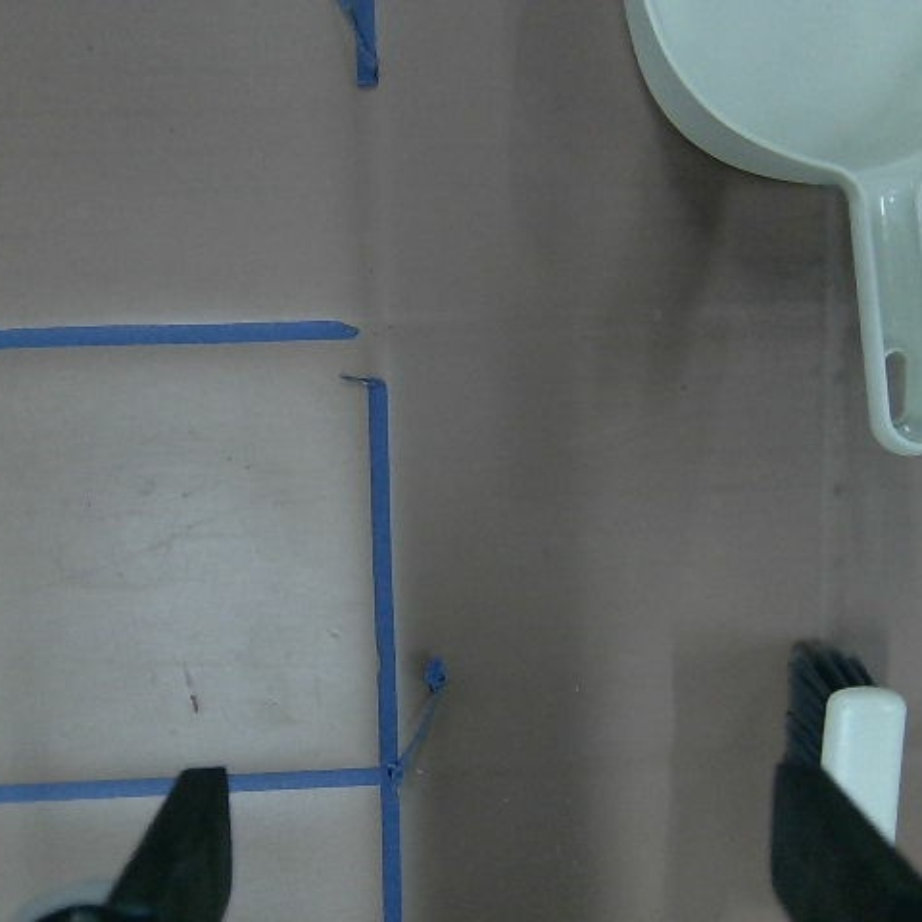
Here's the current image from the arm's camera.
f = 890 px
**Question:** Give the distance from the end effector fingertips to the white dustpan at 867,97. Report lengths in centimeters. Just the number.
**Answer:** 43.3

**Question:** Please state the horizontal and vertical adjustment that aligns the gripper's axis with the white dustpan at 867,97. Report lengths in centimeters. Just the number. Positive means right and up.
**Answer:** (20.3, 21.0)

